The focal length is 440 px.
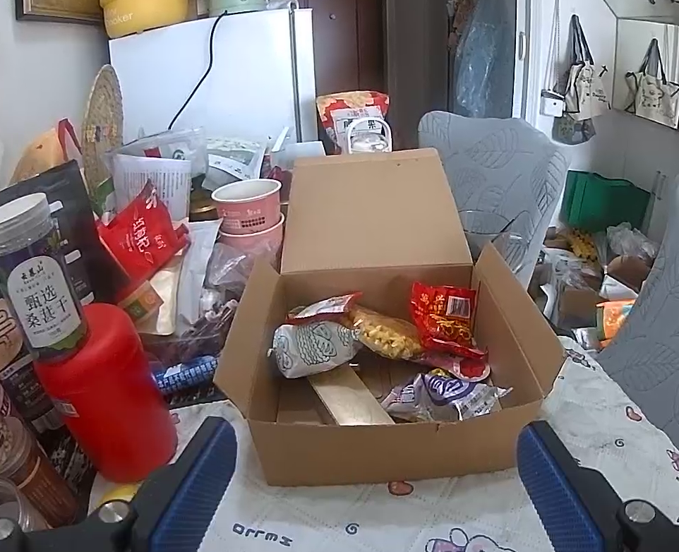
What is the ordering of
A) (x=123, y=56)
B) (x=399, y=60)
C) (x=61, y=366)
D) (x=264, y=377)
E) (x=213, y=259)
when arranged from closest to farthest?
(x=61, y=366)
(x=264, y=377)
(x=213, y=259)
(x=123, y=56)
(x=399, y=60)

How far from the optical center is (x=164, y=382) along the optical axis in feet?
1.47

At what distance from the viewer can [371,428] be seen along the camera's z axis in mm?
293

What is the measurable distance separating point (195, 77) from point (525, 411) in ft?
3.24

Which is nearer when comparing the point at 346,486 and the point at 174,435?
the point at 346,486

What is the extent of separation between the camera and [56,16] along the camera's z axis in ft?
2.06

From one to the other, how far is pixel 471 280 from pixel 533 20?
1.75 meters

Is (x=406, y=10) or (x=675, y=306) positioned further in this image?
(x=406, y=10)

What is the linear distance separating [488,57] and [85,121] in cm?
196.5

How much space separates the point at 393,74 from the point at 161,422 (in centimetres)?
375.8

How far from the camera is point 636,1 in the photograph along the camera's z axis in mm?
1580

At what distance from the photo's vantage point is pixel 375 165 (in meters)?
0.65

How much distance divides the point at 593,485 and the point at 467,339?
1.275 feet

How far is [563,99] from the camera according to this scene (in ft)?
5.74

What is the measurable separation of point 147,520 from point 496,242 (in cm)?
53.7

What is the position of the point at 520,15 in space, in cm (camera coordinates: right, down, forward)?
(79.6, -121.3, 160.1)

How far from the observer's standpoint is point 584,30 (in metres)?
1.65

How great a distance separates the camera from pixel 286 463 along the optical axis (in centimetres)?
32.4

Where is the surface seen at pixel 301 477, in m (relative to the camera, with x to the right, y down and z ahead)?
(-0.034, 0.167, 0.333)

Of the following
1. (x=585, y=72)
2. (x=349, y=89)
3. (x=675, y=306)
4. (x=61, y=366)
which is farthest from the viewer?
(x=349, y=89)

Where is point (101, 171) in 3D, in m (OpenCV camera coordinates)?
(-0.392, -0.175, 0.622)

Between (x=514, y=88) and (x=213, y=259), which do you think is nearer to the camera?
(x=213, y=259)

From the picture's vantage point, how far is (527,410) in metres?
0.30
